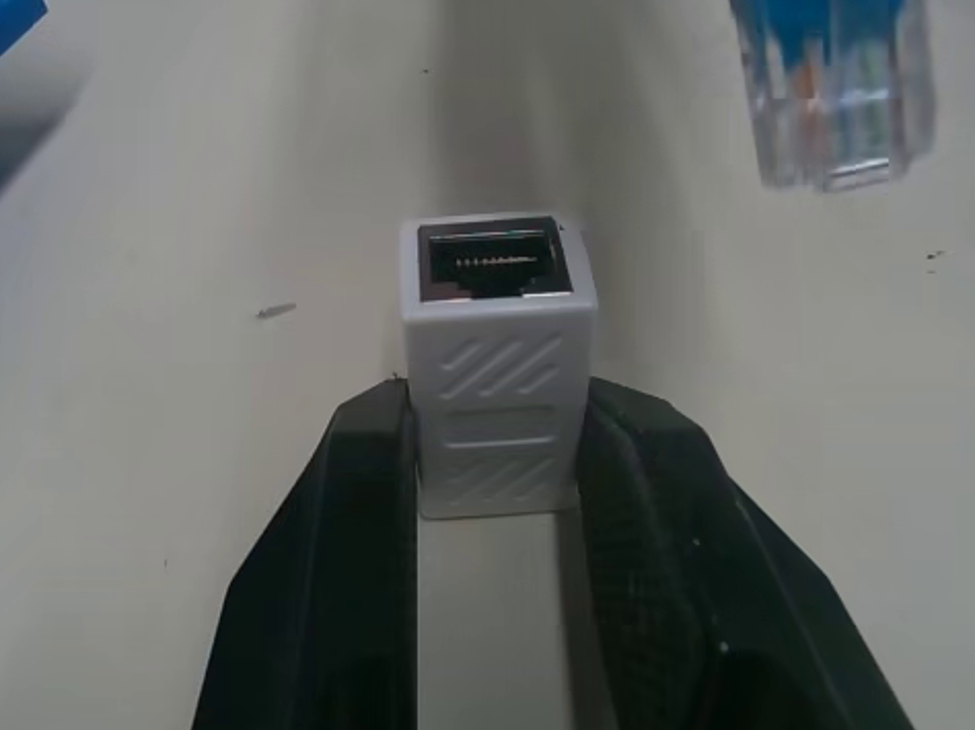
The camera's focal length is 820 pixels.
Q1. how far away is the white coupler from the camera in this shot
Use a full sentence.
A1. The white coupler is at a depth of 87 millimeters.

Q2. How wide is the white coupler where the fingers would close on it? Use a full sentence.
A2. Measured across, the white coupler comes to 20 millimeters.

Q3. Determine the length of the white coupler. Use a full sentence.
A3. The longest side of the white coupler is approximately 37 millimeters.

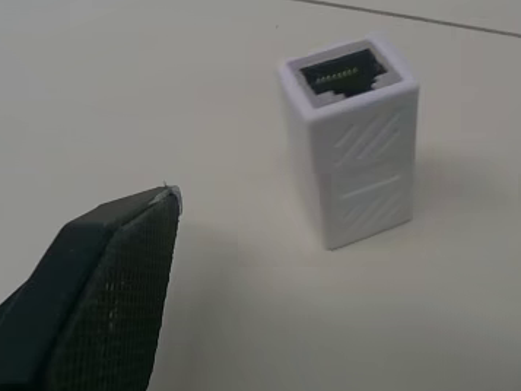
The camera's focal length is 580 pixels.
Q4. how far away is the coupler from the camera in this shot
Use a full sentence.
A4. The coupler is at a depth of 96 millimeters.

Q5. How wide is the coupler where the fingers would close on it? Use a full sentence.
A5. Measured across, the coupler comes to 19 millimeters.

